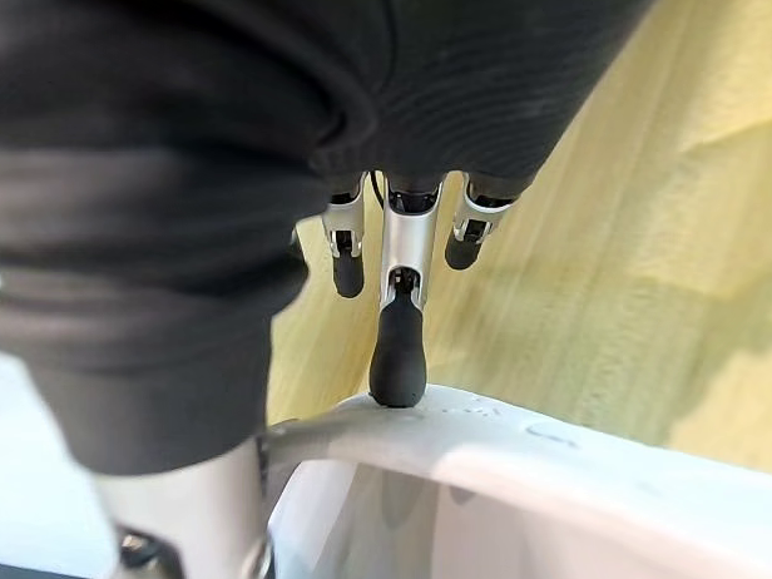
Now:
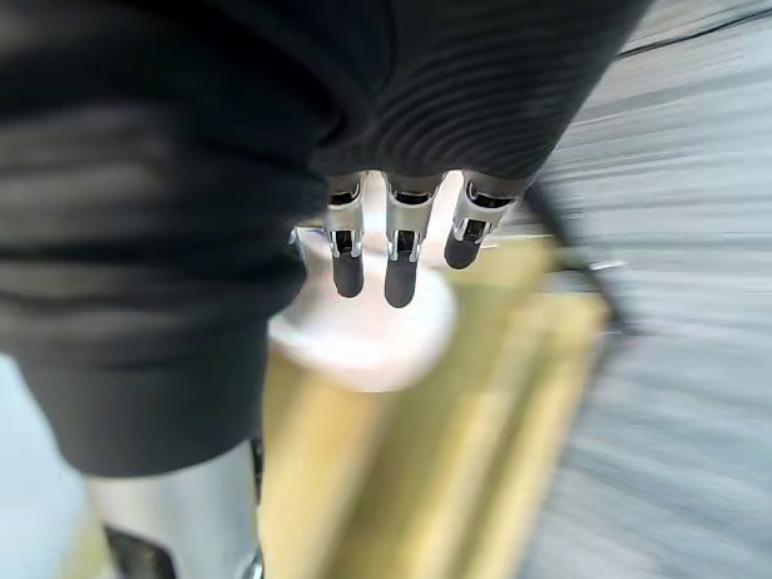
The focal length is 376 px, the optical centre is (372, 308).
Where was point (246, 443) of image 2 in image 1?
on the gripper
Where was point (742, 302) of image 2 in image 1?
out of view
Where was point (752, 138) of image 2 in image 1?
out of view
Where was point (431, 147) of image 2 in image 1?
on the gripper
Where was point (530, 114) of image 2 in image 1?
on the gripper
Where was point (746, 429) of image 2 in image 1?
out of view
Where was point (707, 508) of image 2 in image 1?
out of view
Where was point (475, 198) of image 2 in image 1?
on the gripper
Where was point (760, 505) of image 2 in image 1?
out of view
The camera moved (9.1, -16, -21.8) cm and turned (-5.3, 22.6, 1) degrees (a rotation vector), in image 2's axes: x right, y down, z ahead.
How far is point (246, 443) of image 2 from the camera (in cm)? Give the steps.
Same point in image 1: it moves with the camera, so can't triangulate
Estimated depth ≈ 6.3 cm
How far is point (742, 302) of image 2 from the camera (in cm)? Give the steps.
Same point in image 1: out of view, so can't triangulate
Estimated depth ≈ 47.8 cm
